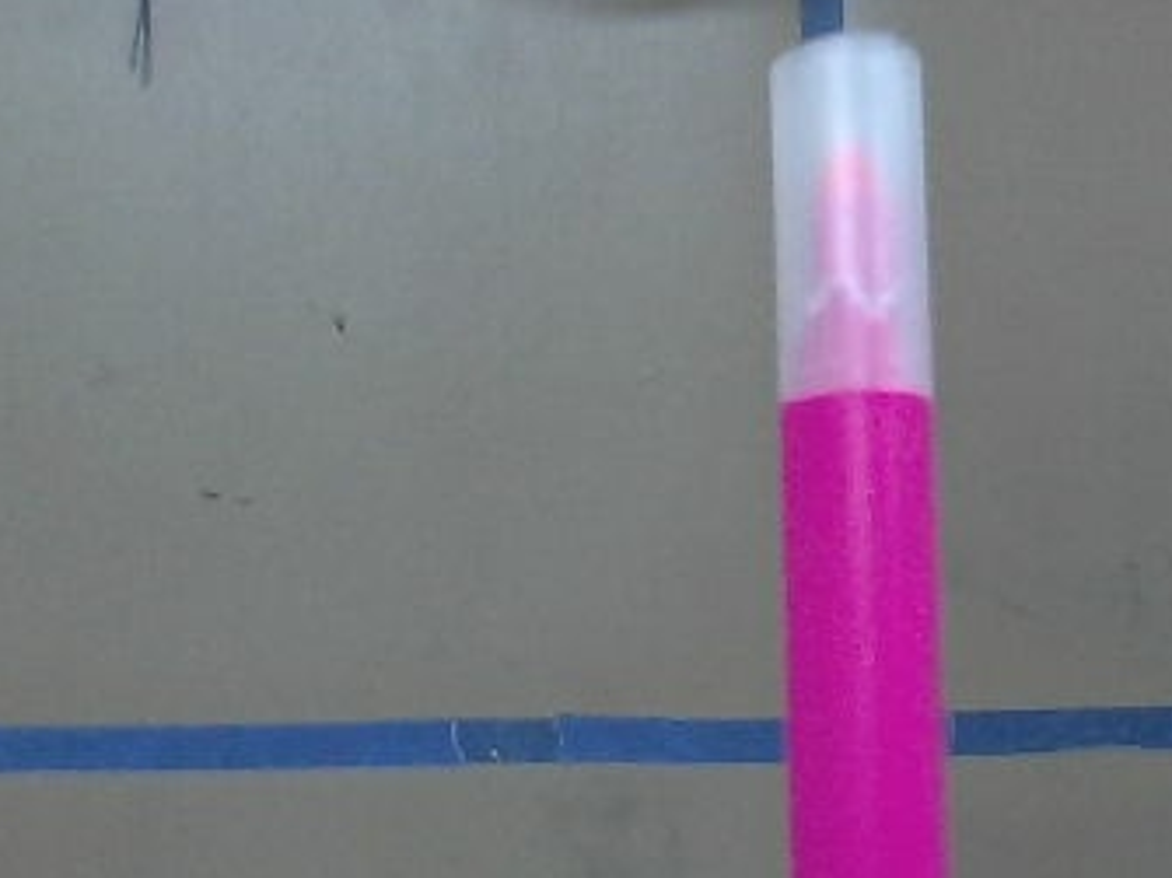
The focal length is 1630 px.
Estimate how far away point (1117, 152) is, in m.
0.37
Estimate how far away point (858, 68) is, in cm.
16.3
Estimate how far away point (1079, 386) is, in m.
0.37
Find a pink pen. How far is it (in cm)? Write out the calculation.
Pixel: (844, 92)
Endpoints: (790, 687), (940, 682)
Apparent span = sqrt((940 - 790)^2 + (687 - 682)^2) = 150 px
Physical span ≈ 1.4 cm
Distance from the camera = focal length * physical span / apparent span = 1630 * 1.4 / 150 = 15.2 cm
